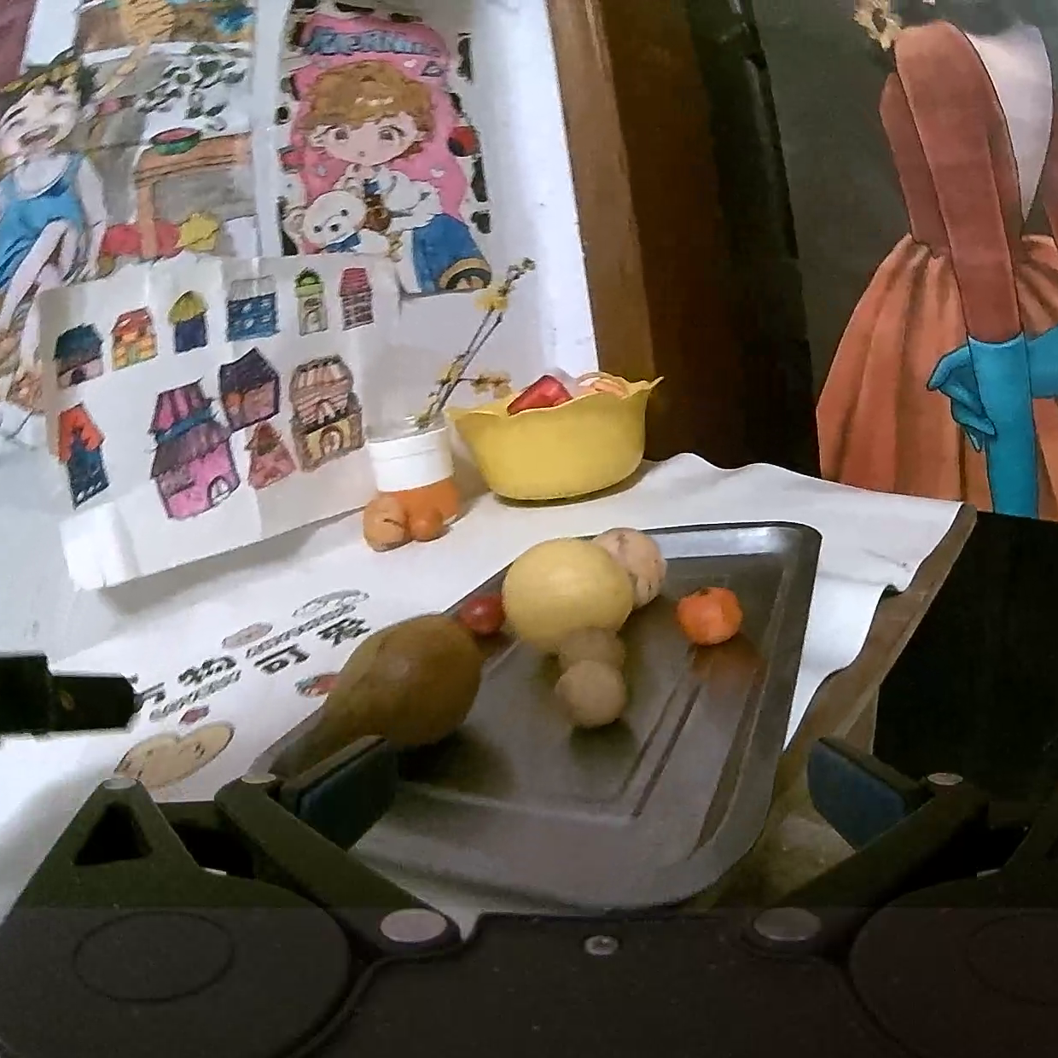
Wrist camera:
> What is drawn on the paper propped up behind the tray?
It has rows of small, colourful houses drawn on it.
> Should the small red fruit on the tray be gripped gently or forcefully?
Gently
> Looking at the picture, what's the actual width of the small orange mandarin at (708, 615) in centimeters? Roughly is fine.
Approx. 3 centimeters.
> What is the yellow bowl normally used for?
It is normally used to hold food or other small items.
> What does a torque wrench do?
It tightens a bolt or nut to a set amount of turning force.
